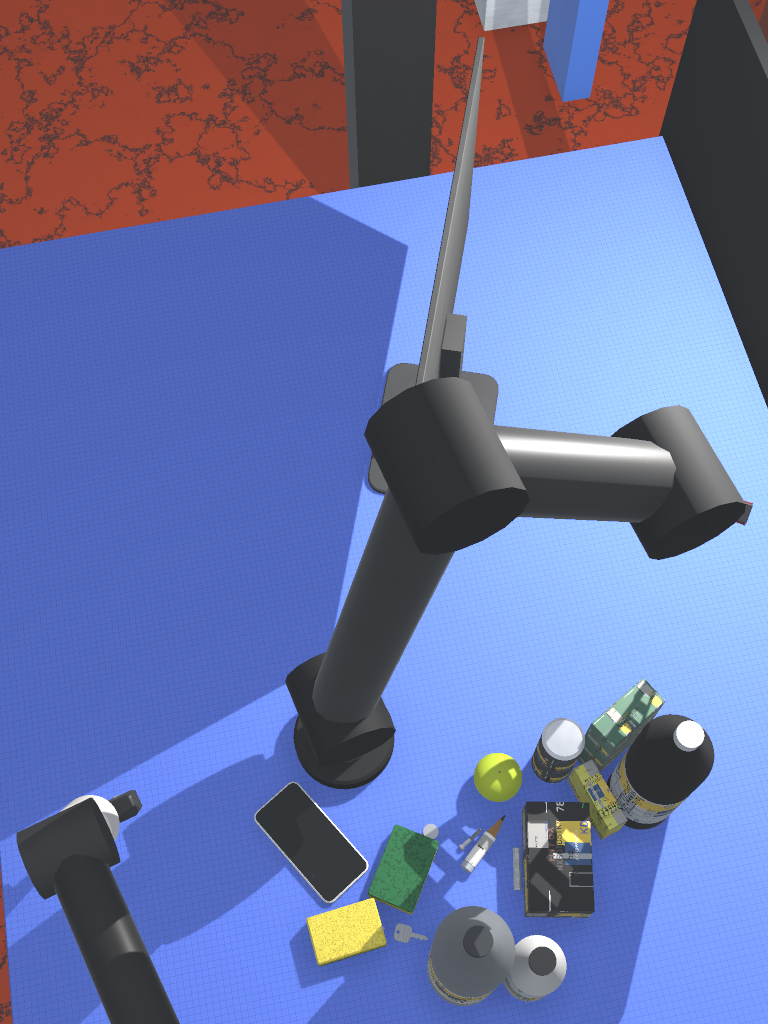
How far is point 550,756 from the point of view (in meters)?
1.528

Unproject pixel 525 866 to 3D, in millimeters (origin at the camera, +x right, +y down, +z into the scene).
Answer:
(177, 444, 1568)

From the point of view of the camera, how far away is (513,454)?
1026 millimetres

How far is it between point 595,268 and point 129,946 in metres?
1.267

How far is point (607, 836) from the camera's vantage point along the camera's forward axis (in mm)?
1607

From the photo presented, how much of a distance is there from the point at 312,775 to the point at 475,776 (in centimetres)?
21.1

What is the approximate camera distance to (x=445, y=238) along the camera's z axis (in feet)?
4.613

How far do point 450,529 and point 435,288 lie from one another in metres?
0.454

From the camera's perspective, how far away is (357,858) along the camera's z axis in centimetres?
159.3

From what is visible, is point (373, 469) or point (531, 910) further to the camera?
point (373, 469)

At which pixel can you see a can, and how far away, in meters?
[558,750], 1.522 meters

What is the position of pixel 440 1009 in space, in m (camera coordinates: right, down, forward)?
(0.069, 0.606, 1.525)

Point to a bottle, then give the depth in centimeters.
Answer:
[536,968], 138.2 centimeters

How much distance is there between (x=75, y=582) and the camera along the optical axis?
176.2cm

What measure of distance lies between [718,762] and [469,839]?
0.346m

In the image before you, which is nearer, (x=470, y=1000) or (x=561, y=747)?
(x=470, y=1000)

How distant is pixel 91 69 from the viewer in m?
3.231

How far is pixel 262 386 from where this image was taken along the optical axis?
1.894 metres

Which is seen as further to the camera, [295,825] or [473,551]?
[473,551]
